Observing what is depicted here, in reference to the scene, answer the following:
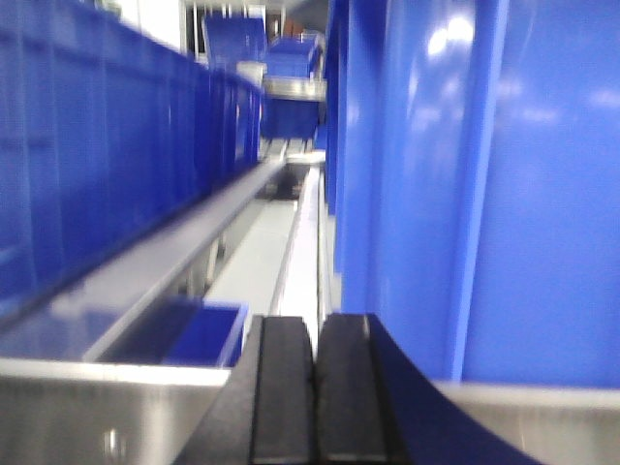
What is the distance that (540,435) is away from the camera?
0.180m

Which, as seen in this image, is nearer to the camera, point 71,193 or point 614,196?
point 614,196

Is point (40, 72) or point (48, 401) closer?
point (48, 401)

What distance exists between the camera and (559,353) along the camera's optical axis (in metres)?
0.185

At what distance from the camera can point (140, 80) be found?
38.2 centimetres

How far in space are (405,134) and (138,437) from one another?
0.155 meters

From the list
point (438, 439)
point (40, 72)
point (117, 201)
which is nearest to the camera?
point (438, 439)

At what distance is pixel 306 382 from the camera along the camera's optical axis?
8.3 centimetres

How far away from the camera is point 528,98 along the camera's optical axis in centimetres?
16.0

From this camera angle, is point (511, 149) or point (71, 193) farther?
point (71, 193)

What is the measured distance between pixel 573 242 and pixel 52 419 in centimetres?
20.6

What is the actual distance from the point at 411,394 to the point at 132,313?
0.200 metres

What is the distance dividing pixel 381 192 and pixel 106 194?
0.213m

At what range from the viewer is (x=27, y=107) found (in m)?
0.243

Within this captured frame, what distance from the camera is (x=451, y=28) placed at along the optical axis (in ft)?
0.523

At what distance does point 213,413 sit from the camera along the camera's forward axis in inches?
2.97

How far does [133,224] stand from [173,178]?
0.346 feet

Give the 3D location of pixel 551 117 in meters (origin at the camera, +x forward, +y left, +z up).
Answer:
(0.161, -0.081, 0.033)

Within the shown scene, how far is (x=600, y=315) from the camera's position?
7.06 inches

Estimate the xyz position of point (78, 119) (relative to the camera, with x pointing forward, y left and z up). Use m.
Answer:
(0.289, 0.137, 0.058)

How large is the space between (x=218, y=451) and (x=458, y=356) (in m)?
0.133

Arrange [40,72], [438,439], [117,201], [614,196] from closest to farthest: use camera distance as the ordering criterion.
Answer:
[438,439]
[614,196]
[40,72]
[117,201]

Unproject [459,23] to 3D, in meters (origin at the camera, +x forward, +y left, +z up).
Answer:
(0.158, -0.050, 0.063)
